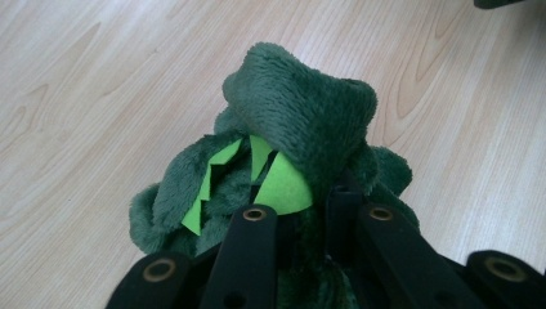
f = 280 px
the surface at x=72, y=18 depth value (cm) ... 25.4
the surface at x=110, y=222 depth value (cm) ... 20.5
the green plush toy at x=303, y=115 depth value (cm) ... 8.5
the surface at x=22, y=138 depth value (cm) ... 22.3
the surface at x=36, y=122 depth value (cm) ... 22.6
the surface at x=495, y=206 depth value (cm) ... 20.7
